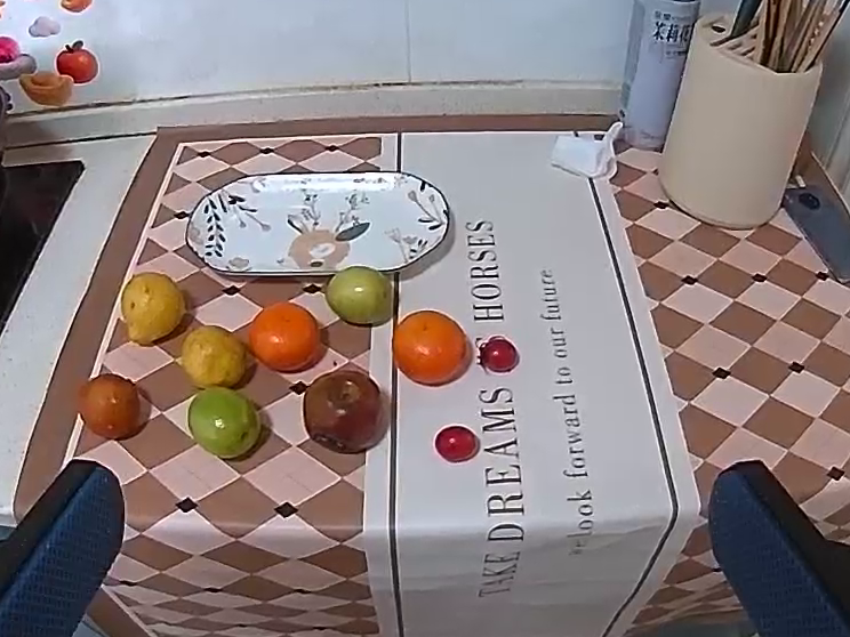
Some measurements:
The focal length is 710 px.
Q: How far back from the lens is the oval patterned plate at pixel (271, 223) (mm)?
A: Its depth is about 754mm.
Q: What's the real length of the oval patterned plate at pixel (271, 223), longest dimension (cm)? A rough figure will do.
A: Roughly 28cm.
